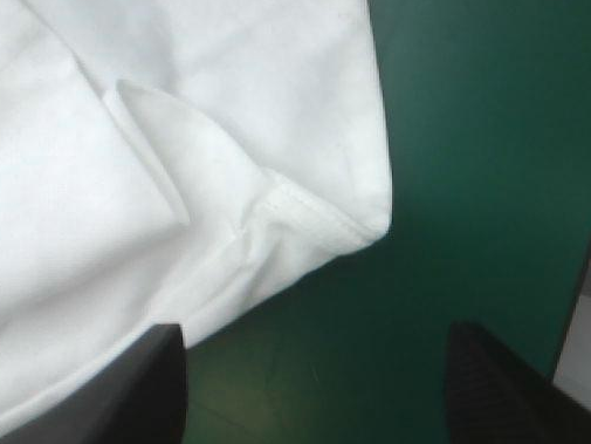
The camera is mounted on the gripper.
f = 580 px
The camera's distance to the point at (283, 191) comes out to 7 inches.
The actual distance between the point at (466, 163) and the point at (336, 394) is close to 4 inches.
The direct distance between the point at (325, 352) and the point at (95, 436) works out to 5 inches.
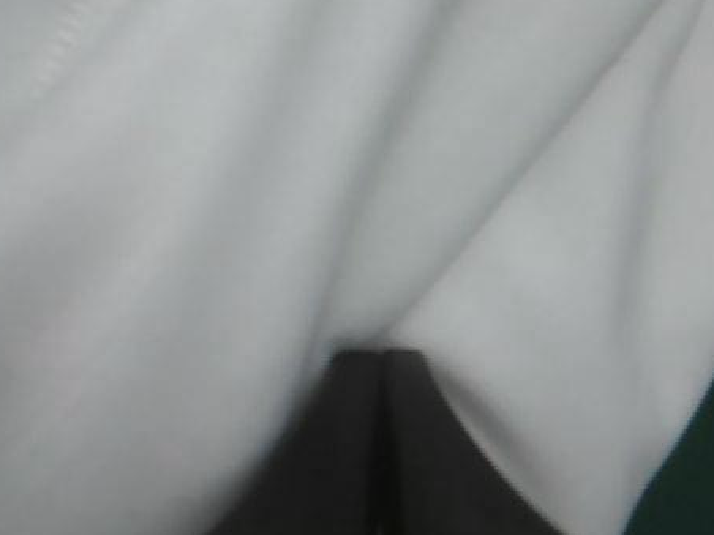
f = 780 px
The camera's distance to the point at (253, 347) comes out to 4 inches.
The actual distance between the point at (432, 433) and the point at (248, 355) is close to 1 inch.
The direct distance between the point at (553, 210) and the point at (253, 347) works out to 2 inches.
